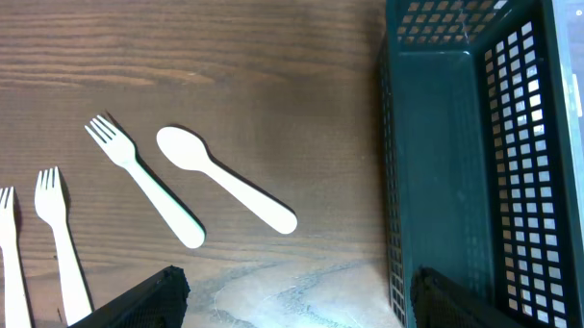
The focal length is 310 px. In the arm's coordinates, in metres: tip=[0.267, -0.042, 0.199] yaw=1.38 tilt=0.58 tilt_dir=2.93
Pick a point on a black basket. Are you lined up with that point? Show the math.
Black basket: at (484, 212)
Where the gripper would land: (290, 235)
Gap right in the picture ≈ 0.189 m
Gap up in the picture ≈ 0.025 m
Picture right, in the arm's axes = (cos(yaw), sin(yaw)) = (cos(1.38), sin(1.38)) = (0.190, 0.982)
Picture up, in the arm's axes = (-sin(yaw), cos(yaw)) = (-0.982, 0.190)
Move = gap right × picture right + gap up × picture up = 0.189 × (0.190, 0.982) + 0.025 × (-0.982, 0.190) = (0.011, 0.190) m
Target = tip + move = (0.267, -0.042) + (0.011, 0.190) = (0.278, 0.148) m
Length of the move = √(0.011² + 0.190²) = 0.190 m
Lined up (within 0.02 m)? 0.190 ≥ 0.02, so no
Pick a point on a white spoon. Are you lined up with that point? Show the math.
White spoon: at (181, 144)
Where the gripper would land: (290, 235)
Gap right in the picture ≈ -0.110 m
Gap up in the picture ≈ 0.088 m
Picture right, in the arm's axes = (cos(yaw), sin(yaw)) = (cos(1.38), sin(1.38)) = (0.190, 0.982)
Picture up, in the arm's axes = (-sin(yaw), cos(yaw)) = (-0.982, 0.190)
Move = gap right × picture right + gap up × picture up = -0.110 × (0.190, 0.982) + 0.088 × (-0.982, 0.190) = (-0.107, -0.091) m
Target = tip + move = (0.267, -0.042) + (-0.107, -0.091) = (0.160, -0.133) m
Length of the move = √((-0.107)² + (-0.091)²) = 0.140 m
Lined up (within 0.02 m)? 0.140 ≥ 0.02, so no
